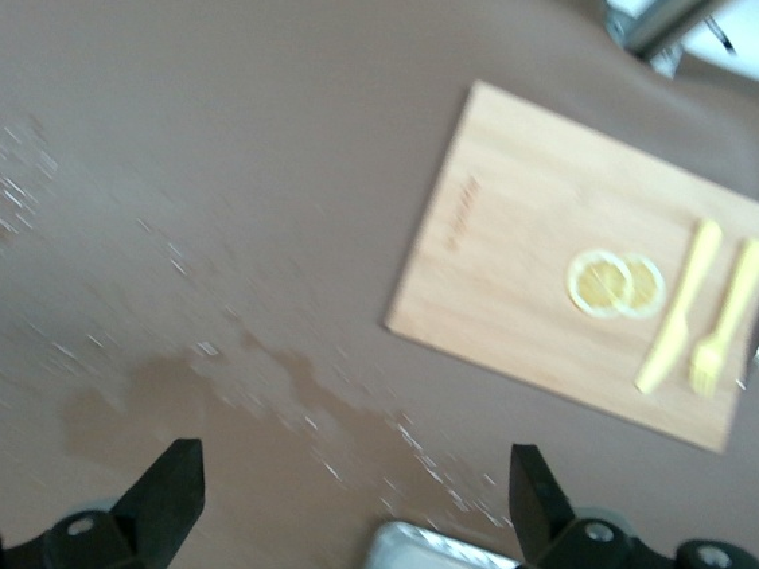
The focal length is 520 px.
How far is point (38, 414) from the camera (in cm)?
42.2
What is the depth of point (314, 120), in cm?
46.8
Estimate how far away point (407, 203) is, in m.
0.472
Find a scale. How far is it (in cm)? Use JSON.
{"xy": [440, 566], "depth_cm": 41.1}
